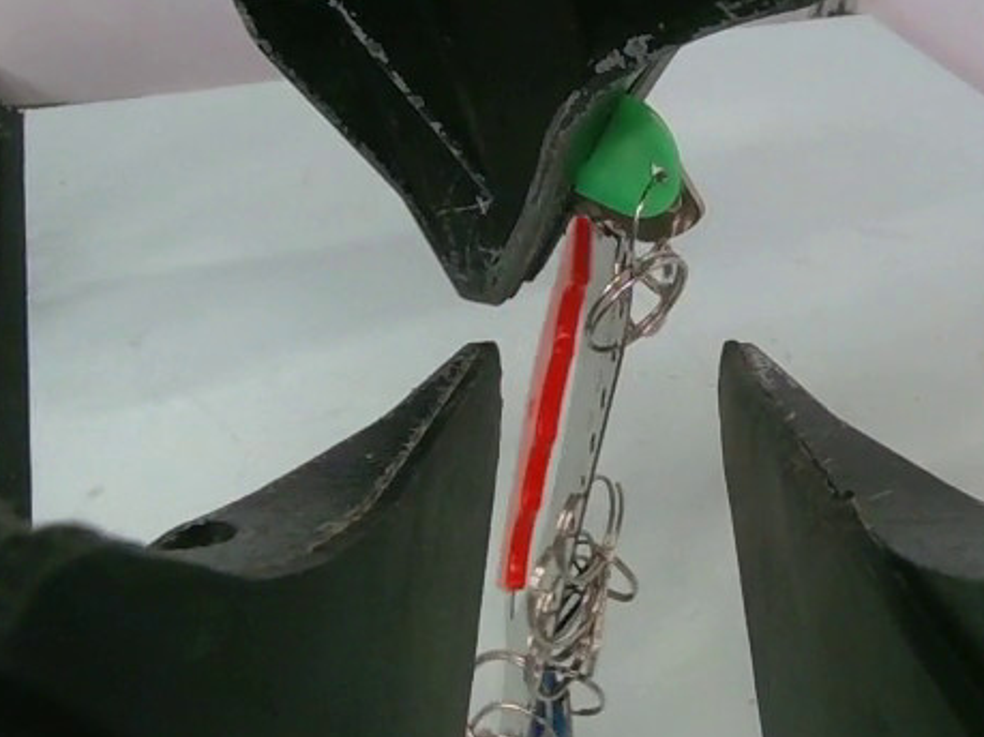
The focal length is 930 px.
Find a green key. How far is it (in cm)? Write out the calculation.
Location: (633, 157)
Opposite edges: (613, 210), (665, 124)
Span in the image = √((665 - 613)² + (210 - 124)²) = 100 px
Real span ≈ 1.7 cm
Depth = focal length × real span / span in the image = 930 × 1.7 / 100 = 15.8 cm
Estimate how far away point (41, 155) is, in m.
0.56
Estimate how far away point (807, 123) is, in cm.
69.7
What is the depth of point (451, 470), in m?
0.10
